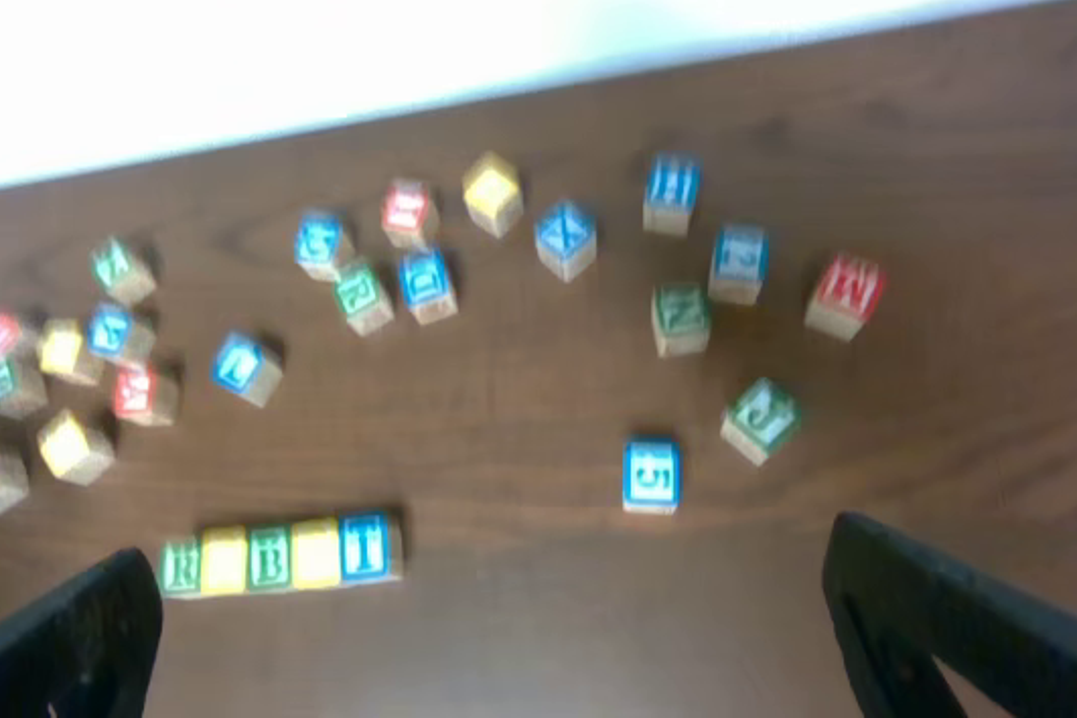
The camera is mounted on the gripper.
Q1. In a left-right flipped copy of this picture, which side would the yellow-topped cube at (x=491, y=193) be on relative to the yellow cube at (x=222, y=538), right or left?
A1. left

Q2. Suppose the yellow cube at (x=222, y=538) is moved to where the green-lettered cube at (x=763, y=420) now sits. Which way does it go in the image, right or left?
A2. right

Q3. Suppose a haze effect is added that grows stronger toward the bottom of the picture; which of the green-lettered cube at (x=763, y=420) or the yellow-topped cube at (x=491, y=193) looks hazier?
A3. the green-lettered cube

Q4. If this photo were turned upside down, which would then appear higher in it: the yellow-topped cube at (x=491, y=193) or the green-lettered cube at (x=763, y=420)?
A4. the green-lettered cube

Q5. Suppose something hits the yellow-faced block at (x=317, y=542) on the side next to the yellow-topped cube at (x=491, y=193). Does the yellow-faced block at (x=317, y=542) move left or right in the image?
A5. left

